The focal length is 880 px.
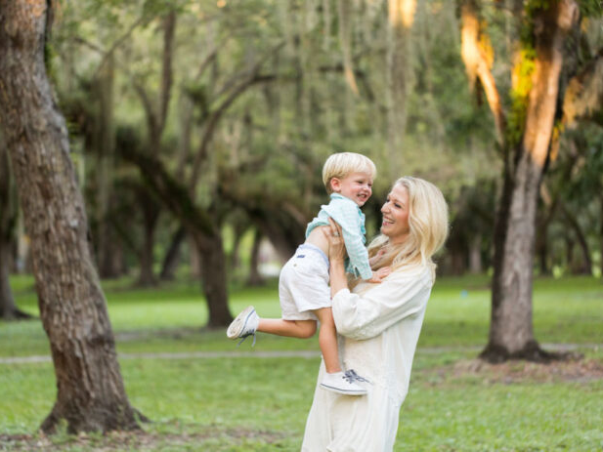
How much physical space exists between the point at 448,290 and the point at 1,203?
16.1 m

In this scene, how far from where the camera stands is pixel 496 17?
47.5 ft

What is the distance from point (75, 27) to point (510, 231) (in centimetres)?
856

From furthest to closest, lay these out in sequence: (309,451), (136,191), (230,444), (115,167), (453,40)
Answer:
(136,191) → (115,167) → (453,40) → (230,444) → (309,451)

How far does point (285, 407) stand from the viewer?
9.30 m

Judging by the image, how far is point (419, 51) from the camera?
655 inches

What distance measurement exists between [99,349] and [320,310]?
4362 mm

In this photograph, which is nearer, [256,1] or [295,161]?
[256,1]

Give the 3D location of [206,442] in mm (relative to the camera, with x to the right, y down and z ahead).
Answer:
(-769, 1761, 7180)

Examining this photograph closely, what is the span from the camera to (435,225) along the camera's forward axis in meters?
3.44

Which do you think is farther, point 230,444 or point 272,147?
point 272,147

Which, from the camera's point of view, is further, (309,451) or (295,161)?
(295,161)

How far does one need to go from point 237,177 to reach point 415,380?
14.3 meters

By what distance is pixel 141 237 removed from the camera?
51671mm

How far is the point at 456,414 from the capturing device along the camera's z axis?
8339 mm

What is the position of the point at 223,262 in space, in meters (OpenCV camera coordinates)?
(-1.73, 0.80, 19.62)

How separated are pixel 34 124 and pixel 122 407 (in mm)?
2472

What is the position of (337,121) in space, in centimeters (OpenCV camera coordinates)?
(92, -265, 2235)

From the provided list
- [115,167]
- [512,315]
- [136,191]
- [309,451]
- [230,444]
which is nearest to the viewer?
[309,451]

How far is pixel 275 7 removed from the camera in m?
17.1

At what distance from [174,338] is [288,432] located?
1046cm

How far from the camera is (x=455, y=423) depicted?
7.85 m

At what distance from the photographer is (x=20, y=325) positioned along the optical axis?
21758 mm
